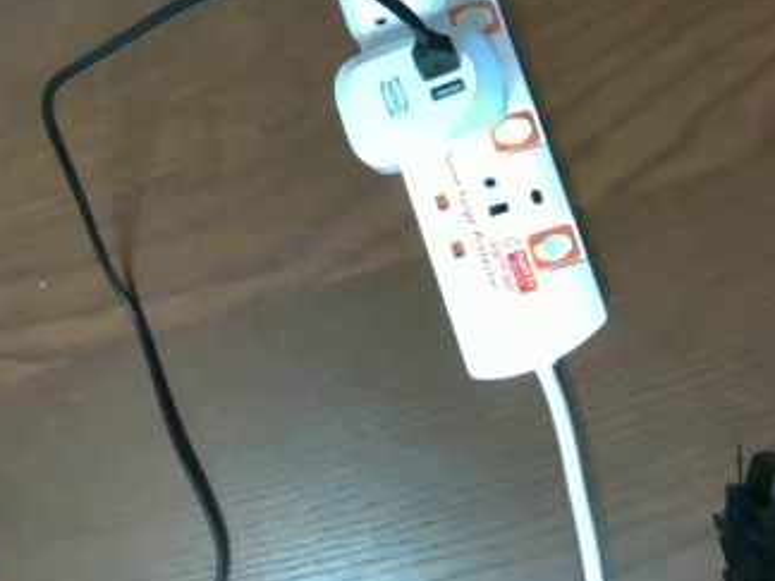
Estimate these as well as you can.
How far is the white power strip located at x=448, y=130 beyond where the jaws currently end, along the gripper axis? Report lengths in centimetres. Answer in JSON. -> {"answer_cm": 23.7}
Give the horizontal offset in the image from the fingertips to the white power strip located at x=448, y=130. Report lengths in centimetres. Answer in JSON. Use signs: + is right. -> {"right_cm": 5.2}
